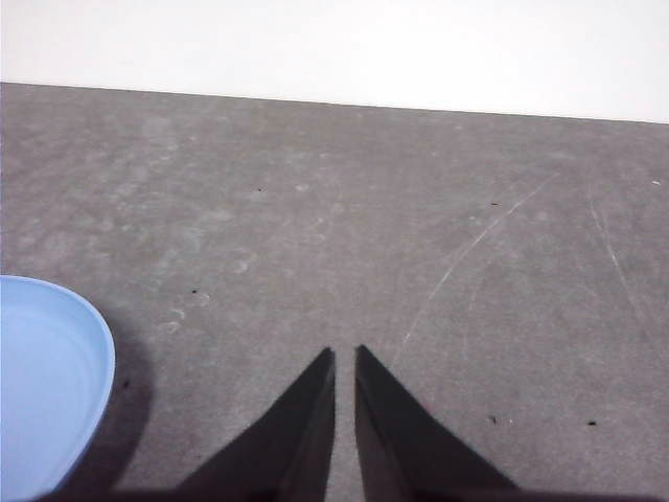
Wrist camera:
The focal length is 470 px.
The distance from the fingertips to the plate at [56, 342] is 22 cm.
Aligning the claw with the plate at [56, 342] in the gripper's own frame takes 16 cm to the left and 8 cm down.
